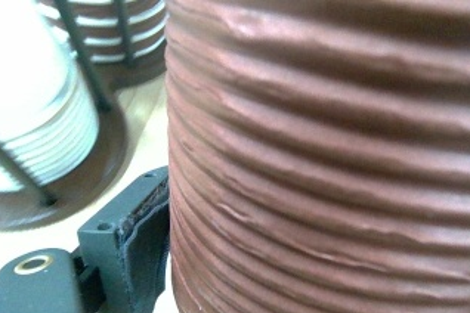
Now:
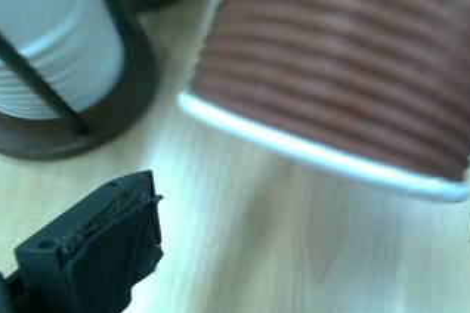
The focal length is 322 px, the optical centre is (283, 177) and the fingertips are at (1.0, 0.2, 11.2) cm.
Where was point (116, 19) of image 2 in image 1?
[94, 98]
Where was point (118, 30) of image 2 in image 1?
[97, 108]
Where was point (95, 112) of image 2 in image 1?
[61, 186]
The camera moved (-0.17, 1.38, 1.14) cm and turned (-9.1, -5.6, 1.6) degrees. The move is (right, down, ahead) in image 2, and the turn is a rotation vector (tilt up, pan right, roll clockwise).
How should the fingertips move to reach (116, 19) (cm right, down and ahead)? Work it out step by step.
Same point in image 1: (94, 98)
Lens distortion: small
Corrected for the turn = (94, 98) rotated by (9.1, 5.6, -1.6) degrees = (123, 52)
Parallax in y = 52 − 19 = 33 px
Pixels from centre = 52 − 177 = -125 px
Depth = (focal length × move down − pixels from centre × move ahead) / parallax = (322 × 1.38 − (-125) × 1.14) / 33 = (444.36 − (-142.5)) / 33 = 586.86 / 33 = 17.8 cm
Right of the camera ≈ -9.4 cm
Down from the camera ≈ -8.8 cm
Offset = (right, down, depth) − fingertips = (-9.4, -8.8, 17.8) − (1.0, 0.2, 11.2) = (-10.4, -9.0, 6.6) cm
Would closing now pinch that exact spot? no
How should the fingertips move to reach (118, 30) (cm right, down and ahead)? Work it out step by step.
Same point in image 1: (97, 108)
Lens distortion: small
Corrected for the turn = (97, 108) rotated by (9.1, 5.6, -1.6) degrees = (127, 62)
Parallax in y = 62 − 30 = 32 px
Pixels from centre = 62 − 177 = -115 px
Depth = (focal length × move down − pixels from centre × move ahead) / parallax = (322 × 1.38 − (-115) × 1.14) / 32 = (444.36 − (-131.1)) / 32 = 575.46 / 32 = 18.0 cm
Right of the camera = (x − centre x) × depth / focal length = (118 − 283) × 18.0 / 322 = -9.2 cm
Down from the camera = (y − centre y) × depth / focal length = (30 − 177) × 18.0 / 322 = -8.2 cm
Offset = (right, down, depth) − fingertips = (-9.2, -8.2, 18.0) − (1.0, 0.2, 11.2) = (-10.2, -8.4, 6.8) cm
Would closing now pinch that exact spot? no
